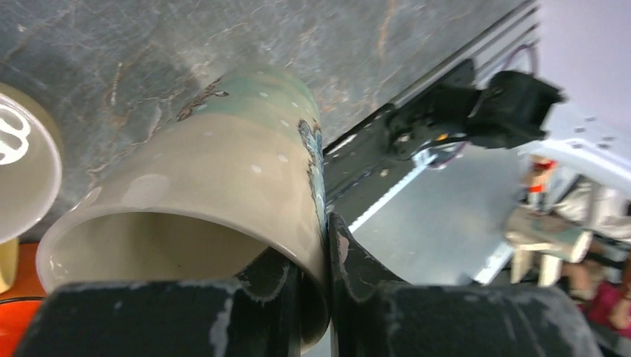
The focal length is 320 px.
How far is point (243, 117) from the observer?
12.5 cm

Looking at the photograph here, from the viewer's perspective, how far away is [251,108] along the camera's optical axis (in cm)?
13.5

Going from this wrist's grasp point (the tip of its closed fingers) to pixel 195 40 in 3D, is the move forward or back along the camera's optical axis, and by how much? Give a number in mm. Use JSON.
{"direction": "forward", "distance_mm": 121}

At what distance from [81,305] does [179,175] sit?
0.059 metres

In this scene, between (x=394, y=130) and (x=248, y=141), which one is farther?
(x=394, y=130)

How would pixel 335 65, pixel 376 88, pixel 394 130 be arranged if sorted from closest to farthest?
pixel 335 65 → pixel 376 88 → pixel 394 130

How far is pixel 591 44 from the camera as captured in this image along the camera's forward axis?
1.790ft

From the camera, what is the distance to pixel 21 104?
0.150m

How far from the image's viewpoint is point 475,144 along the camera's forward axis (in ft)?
1.359

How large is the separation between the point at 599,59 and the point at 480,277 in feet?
1.653

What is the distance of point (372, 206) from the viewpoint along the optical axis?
1.513 feet

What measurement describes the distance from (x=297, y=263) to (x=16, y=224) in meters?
0.162

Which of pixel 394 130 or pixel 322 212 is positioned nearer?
pixel 322 212

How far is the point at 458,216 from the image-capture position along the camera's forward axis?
62.2 cm

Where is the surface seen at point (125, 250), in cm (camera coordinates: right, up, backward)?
(-7.7, -2.8, -12.6)

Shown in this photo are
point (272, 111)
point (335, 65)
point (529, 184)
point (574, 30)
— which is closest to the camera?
point (272, 111)

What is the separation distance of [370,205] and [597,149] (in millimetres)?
267

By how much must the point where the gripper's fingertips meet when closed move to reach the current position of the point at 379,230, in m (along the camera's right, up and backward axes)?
(0.092, -0.059, -0.339)

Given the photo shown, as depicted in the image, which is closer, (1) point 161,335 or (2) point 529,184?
(1) point 161,335

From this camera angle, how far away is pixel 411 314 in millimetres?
32

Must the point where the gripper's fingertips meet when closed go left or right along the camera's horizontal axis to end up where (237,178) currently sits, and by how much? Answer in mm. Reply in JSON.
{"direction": "left", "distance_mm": 23}

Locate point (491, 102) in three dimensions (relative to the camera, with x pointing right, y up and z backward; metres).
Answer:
(0.199, 0.090, -0.371)

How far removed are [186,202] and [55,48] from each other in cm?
22.7

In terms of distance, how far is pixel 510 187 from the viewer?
72.7 centimetres

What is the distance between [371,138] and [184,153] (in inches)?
13.69

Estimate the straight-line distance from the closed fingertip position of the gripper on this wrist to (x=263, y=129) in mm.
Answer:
50

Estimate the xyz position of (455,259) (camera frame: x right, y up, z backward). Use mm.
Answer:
(281, -167, -666)
